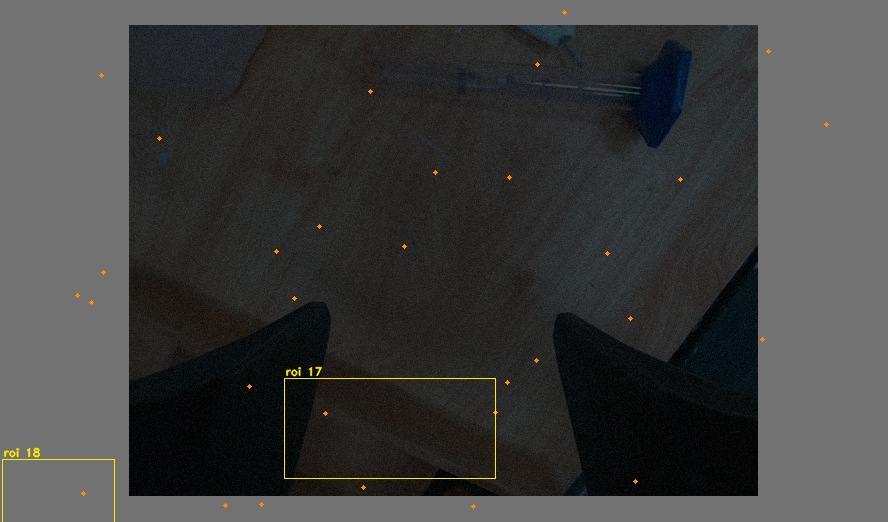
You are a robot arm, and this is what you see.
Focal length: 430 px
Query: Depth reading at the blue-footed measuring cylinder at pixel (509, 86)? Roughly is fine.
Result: Roughly 26 cm.
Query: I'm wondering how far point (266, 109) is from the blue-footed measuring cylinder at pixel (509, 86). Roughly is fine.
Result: Roughly 15 cm.
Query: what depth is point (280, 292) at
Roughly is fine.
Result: Roughly 29 cm.
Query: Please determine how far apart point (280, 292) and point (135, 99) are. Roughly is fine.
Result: Roughly 15 cm.
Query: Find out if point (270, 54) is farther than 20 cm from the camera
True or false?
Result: True.
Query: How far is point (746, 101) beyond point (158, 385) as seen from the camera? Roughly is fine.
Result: Roughly 19 cm.
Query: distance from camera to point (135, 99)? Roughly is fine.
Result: Roughly 27 cm.
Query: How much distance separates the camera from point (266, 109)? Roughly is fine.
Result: Roughly 27 cm.
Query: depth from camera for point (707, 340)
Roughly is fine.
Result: Roughly 28 cm.
